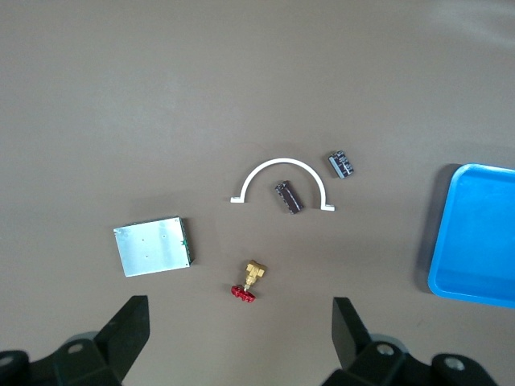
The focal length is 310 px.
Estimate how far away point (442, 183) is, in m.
0.61
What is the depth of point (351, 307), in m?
0.14
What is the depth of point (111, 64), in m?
0.59
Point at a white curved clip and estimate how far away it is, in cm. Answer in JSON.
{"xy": [324, 207], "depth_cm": 59.1}
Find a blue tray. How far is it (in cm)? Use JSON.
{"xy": [472, 265], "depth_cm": 62.4}
